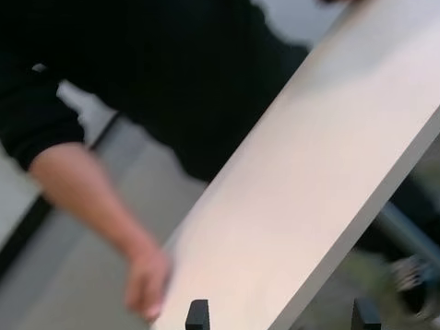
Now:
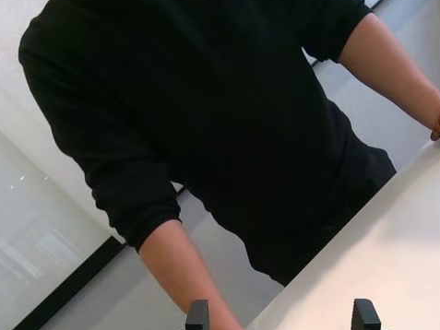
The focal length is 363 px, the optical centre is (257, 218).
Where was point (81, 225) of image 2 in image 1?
[10, 178]
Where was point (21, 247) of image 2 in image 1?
out of view
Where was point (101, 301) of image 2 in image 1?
[54, 253]
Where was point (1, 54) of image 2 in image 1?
out of view
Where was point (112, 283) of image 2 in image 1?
[61, 232]
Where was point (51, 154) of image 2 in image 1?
out of view
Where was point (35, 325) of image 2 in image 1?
out of view
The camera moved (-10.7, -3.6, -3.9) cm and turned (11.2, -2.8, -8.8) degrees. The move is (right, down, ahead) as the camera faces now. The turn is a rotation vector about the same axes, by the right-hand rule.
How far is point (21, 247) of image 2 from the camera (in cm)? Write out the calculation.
Match in image 1: out of view, so can't triangulate
Estimated depth ≈ 110.0 cm
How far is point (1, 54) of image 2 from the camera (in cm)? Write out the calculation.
Match in image 1: out of view, so can't triangulate
Estimated depth ≈ 101.7 cm
